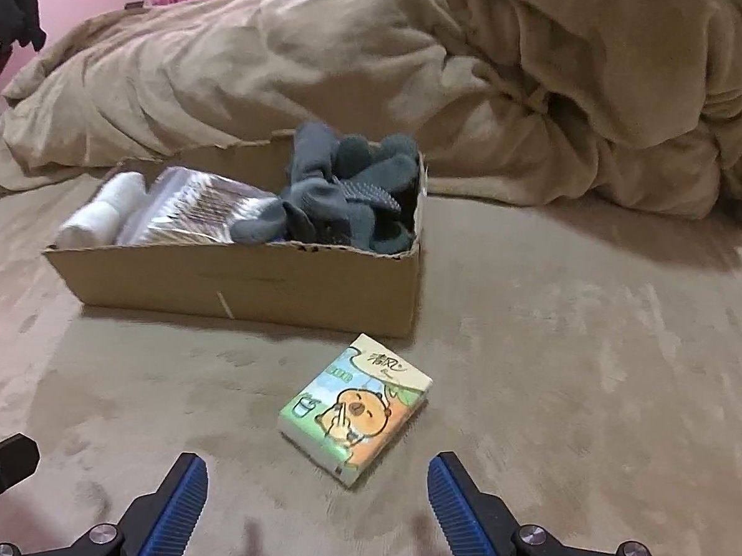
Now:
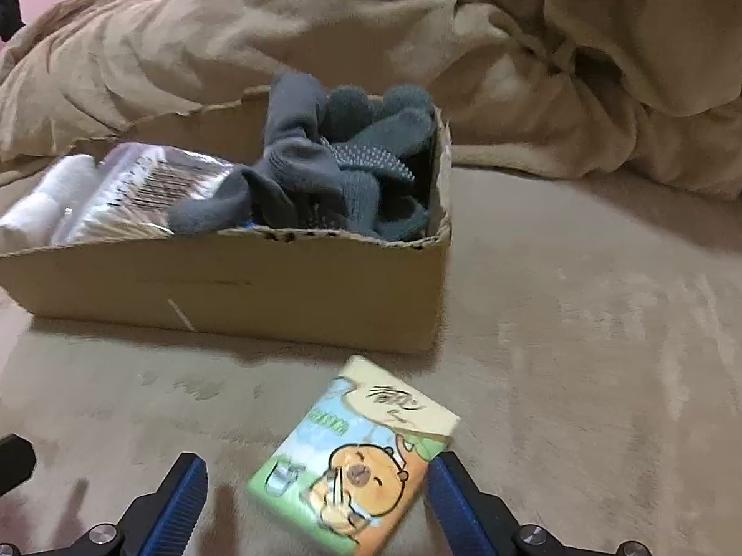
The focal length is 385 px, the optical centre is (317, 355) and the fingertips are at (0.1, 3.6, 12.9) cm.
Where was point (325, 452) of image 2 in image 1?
[335, 392]
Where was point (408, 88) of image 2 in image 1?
[400, 137]
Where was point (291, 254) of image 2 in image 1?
[314, 261]
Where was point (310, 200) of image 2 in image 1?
[325, 224]
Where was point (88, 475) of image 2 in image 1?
[145, 424]
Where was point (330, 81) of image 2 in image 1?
[340, 126]
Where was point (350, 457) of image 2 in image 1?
[351, 396]
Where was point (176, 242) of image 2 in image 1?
[233, 248]
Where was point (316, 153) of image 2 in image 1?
[331, 191]
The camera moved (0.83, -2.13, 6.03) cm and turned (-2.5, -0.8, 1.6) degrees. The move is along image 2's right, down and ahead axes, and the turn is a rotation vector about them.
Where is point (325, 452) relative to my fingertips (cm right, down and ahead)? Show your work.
In image 1: (335, 392)
Lens distortion: small
With the camera's turn undone = (335, 392) rotated by (2.5, 0.8, -1.6) degrees = (341, 375)
Disparity in y = 375 − 452 = -77 px
Pixels from centre = 375 − 355 = 20 px
Depth = (focal length × move down − pixels from centre × move ahead) ÷ disparity = (385 × (-2.13) − 20 × 6.03) ÷ (-77) = (-820.05 − 120.6) ÷ (-77) = -940.65 ÷ (-77) = 12.2 cm
Right of the camera = (x − centre x) × depth ÷ focal length = (325 − 317) × 12.2 ÷ 385 = 0.3 cm
Down from the camera = (y − centre y) × depth ÷ focal length = (452 − 355) × 12.2 ÷ 385 = 3.1 cm
Offset = (right, down, depth) − fingertips = (0.3, 3.1, 12.2) − (0.1, 3.6, 12.9) = (0.2, -0.5, -0.7) cm
If I closed now, would that point be between the fingertips? yes
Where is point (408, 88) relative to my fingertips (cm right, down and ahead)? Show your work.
In image 1: (400, 137)
Lens distortion: too large to triangulate
Depth ≈ 15.9 cm
Right of the camera ≈ 4.6 cm
Down from the camera ≈ -13.7 cm
Offset = (right, down, depth) − fingertips = (4.6, -13.7, 15.9) − (0.1, 3.6, 12.9) = (4.5, -17.3, 3.0) cm
If I closed now, would that point be between the fingertips? no
